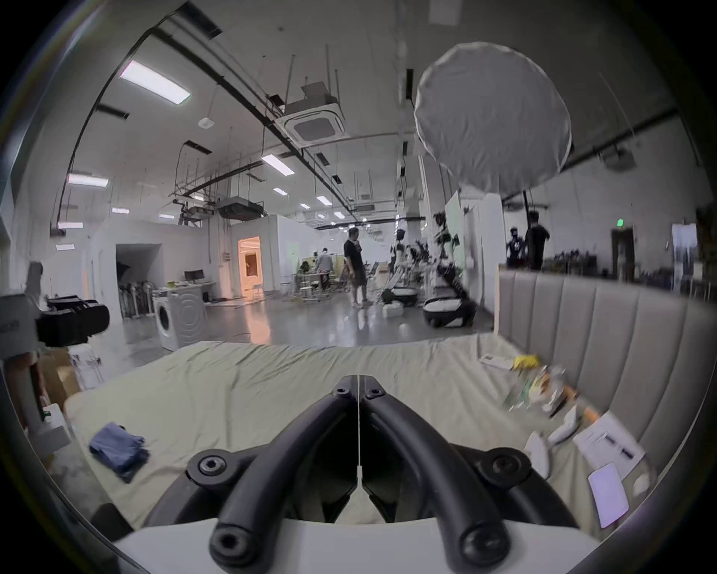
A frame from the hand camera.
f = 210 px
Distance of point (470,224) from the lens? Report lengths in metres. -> 3.6 metres.
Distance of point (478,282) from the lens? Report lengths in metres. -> 3.4 metres.
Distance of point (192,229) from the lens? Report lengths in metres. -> 6.0 metres.
